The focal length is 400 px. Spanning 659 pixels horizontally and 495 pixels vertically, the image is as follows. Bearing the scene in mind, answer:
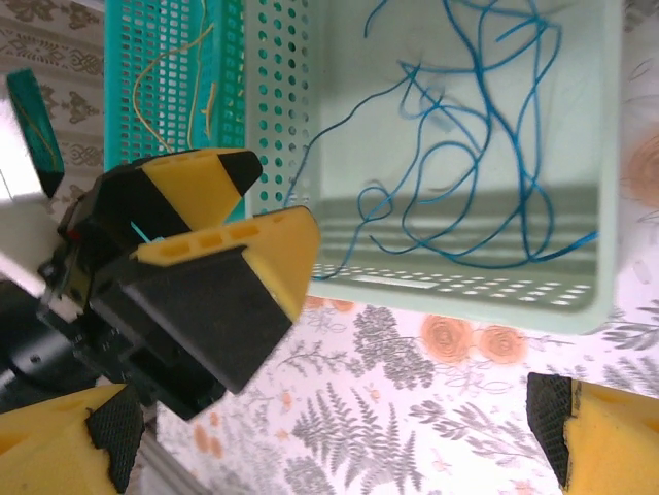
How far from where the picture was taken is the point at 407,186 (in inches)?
12.58

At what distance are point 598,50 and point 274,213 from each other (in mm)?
215

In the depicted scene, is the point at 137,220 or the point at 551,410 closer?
the point at 551,410

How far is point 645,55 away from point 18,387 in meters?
0.34

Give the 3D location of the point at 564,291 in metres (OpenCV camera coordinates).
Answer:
(0.125, 0.024, 0.214)

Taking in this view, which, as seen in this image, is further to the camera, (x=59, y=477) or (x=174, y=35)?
(x=174, y=35)

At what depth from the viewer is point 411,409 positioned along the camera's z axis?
0.33 metres

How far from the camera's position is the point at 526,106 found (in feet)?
0.84

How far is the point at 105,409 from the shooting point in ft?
0.26

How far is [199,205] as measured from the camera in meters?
0.23

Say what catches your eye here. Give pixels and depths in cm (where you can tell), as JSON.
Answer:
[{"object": "teal basket", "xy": [221, 113], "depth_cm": 31.7}, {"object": "yellow cable", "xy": [162, 56]}]

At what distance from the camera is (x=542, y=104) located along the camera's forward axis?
25.0 centimetres

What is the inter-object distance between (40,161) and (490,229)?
0.25m

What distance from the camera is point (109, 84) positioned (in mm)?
477

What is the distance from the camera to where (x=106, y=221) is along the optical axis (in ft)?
0.58

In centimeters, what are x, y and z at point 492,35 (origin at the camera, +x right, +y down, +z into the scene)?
(10.8, -14.3, 26.9)

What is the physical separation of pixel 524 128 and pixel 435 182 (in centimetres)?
7.1

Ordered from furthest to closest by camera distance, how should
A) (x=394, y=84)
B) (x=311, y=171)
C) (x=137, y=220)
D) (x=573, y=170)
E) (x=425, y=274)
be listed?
(x=311, y=171)
(x=394, y=84)
(x=425, y=274)
(x=573, y=170)
(x=137, y=220)
